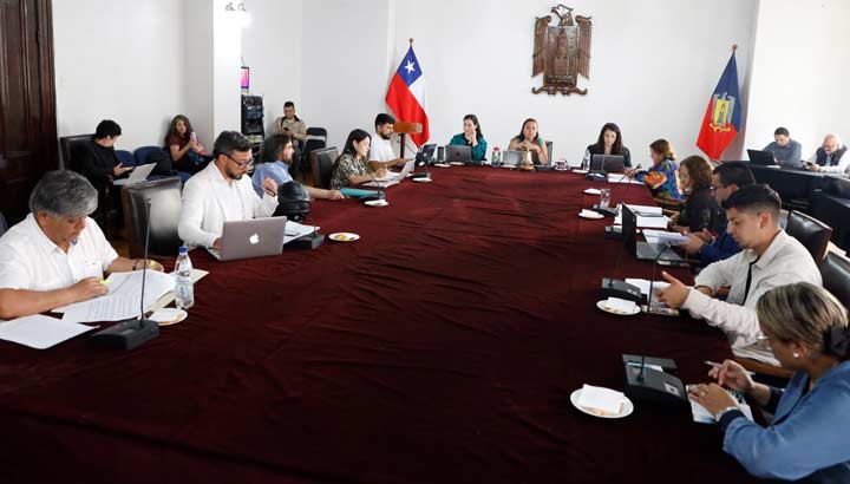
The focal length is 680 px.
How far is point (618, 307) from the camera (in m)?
2.211
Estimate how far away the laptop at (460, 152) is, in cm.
672.3
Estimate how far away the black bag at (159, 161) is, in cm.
619.1
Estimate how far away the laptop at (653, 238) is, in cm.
307.0
